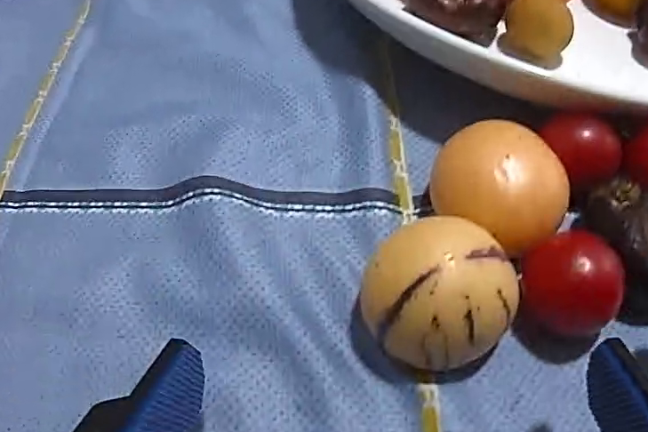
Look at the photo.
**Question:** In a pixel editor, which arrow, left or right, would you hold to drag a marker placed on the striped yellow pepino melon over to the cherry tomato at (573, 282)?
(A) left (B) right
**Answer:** B

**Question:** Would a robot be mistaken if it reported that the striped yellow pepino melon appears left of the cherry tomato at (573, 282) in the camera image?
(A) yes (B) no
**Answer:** B

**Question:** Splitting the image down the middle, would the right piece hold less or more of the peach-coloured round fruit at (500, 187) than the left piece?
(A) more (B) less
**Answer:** A

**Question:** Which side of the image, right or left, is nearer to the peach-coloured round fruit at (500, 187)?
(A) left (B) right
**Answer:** B

